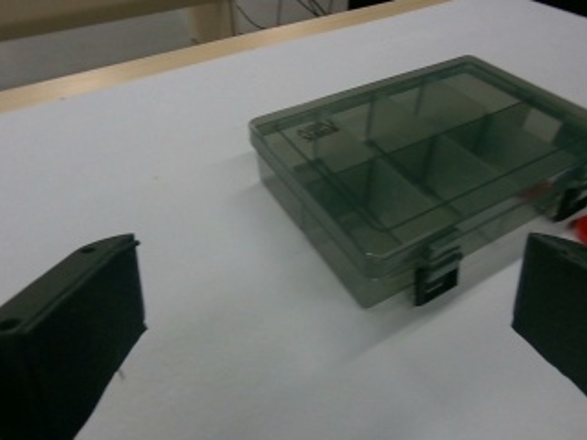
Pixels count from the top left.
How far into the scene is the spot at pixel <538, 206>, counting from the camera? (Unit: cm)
23.8cm.
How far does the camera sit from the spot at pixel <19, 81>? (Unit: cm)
182.8cm.
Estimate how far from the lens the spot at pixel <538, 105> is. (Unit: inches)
11.0in.
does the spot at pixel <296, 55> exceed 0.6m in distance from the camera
No.
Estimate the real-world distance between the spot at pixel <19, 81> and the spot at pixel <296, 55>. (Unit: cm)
194.3cm.
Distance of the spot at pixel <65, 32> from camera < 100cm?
No.
